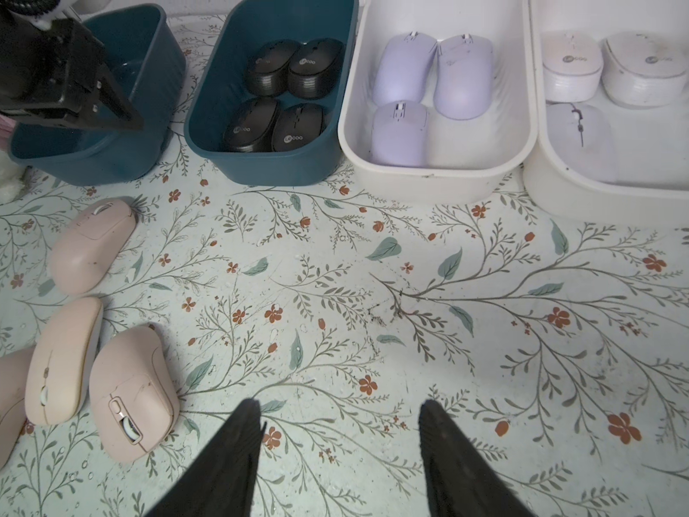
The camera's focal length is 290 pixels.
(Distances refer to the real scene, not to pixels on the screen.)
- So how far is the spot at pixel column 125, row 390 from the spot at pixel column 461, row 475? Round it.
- Around 11 inches.
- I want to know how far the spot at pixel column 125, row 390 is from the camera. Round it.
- Around 9 inches.
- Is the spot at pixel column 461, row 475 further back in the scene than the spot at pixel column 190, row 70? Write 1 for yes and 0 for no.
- 0
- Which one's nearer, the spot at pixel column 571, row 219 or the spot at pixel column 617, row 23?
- The spot at pixel column 571, row 219.
